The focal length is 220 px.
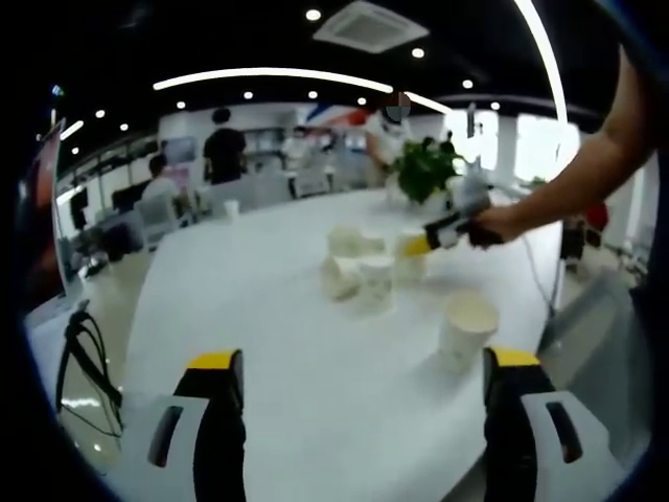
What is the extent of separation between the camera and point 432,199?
3.007ft

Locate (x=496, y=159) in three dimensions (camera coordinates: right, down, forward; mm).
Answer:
(3552, -2429, 4425)

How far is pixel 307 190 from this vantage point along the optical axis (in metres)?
3.190

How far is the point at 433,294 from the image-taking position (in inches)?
16.64

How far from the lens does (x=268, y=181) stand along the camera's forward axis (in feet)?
3.720

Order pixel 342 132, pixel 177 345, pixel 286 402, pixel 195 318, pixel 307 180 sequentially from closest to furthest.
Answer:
pixel 286 402 < pixel 177 345 < pixel 195 318 < pixel 307 180 < pixel 342 132

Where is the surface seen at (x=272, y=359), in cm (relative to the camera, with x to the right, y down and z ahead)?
(-11.9, 14.9, 28.2)

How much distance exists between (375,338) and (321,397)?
12.8 centimetres

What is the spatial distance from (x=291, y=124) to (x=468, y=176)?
20.007 ft

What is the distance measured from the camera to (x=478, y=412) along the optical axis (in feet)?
0.622

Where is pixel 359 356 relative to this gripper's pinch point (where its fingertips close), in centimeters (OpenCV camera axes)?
(0.8, 9.1, 17.0)

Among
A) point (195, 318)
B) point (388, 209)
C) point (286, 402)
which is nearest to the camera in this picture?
point (286, 402)

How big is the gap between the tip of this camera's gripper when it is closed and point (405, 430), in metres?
0.165

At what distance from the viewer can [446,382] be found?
9.49 inches

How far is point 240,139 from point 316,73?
283.2 centimetres

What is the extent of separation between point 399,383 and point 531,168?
19.206 feet

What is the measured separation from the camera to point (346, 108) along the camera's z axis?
5803 millimetres

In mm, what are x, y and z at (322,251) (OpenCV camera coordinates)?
(-89, -12, 612)

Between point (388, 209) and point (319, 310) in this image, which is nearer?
point (319, 310)

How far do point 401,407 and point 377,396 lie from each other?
3.3 centimetres

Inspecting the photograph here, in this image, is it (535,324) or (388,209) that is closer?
(535,324)

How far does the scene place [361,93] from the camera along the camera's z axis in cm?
558.2

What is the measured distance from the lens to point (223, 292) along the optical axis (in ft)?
1.395

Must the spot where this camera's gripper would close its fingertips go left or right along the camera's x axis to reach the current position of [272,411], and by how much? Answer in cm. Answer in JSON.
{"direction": "left", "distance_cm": 9.6}

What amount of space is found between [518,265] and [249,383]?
69.2cm

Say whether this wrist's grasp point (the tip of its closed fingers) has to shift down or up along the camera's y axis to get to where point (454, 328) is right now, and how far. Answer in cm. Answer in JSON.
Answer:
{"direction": "down", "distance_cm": 2.6}

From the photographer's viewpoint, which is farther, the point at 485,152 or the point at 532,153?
the point at 485,152
